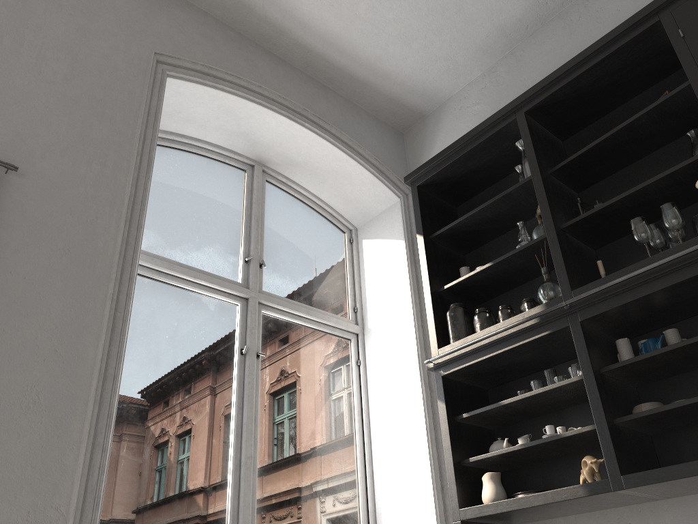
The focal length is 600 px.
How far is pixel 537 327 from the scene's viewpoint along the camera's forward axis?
279 cm

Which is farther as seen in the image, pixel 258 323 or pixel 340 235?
pixel 340 235

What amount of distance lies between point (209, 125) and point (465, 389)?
2215 mm

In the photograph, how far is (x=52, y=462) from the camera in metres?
2.11

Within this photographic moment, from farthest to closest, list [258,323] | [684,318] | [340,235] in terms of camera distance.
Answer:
[340,235]
[258,323]
[684,318]

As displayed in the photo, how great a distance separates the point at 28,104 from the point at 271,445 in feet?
6.81

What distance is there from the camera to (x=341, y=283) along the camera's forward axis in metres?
4.29

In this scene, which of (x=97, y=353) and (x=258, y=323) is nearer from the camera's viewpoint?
(x=97, y=353)

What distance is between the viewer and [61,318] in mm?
2341

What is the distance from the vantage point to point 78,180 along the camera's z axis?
2.64 metres

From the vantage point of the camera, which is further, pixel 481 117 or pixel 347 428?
pixel 481 117

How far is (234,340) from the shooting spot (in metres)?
3.47

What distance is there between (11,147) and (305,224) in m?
2.11

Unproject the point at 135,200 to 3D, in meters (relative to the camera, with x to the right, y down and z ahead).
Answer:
(-0.99, -0.31, 2.79)

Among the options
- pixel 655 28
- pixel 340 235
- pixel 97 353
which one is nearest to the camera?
pixel 97 353

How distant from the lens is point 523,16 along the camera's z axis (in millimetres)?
3879

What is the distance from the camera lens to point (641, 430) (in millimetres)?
2551

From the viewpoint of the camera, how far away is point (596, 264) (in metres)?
3.05

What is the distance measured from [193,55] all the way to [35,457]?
7.71ft

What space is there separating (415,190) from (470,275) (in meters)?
0.76

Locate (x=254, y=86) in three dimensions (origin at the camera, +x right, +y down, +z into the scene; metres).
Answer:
(-0.58, -1.10, 3.69)

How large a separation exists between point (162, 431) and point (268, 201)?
1.76m

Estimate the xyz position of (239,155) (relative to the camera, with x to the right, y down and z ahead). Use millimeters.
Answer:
(-737, -749, 4074)
